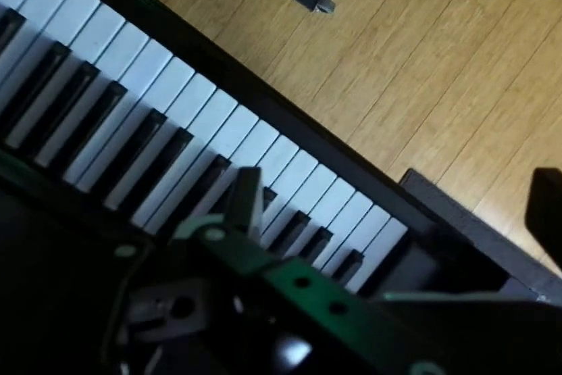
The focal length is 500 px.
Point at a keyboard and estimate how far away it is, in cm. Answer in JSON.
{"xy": [15, 32], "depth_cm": 41.1}
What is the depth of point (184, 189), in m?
0.456
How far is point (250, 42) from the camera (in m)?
1.224
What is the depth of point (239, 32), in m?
1.212
